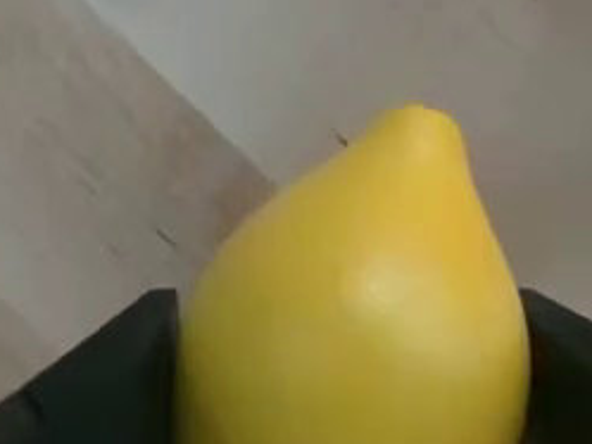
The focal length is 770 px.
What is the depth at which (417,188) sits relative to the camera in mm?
90

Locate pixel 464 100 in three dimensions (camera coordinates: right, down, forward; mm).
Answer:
(25, -18, 113)

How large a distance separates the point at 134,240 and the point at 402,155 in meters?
0.05

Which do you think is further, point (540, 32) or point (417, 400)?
point (540, 32)

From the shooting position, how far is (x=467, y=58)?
111 millimetres

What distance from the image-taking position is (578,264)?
0.12 m

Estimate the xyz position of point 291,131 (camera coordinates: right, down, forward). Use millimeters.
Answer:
(-1, -14, 115)

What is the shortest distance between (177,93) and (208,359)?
44mm

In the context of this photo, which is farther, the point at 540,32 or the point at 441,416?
the point at 540,32

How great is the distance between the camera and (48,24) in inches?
4.51

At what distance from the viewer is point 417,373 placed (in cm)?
8.4

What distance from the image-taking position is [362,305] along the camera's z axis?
0.279 feet

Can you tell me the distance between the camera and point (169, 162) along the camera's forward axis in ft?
0.39

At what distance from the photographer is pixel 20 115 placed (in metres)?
0.12

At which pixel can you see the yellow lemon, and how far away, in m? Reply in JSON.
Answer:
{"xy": [355, 350], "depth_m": 0.084}

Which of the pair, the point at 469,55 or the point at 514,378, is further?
the point at 469,55

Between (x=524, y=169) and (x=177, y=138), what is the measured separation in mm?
52

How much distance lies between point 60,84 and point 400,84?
51mm
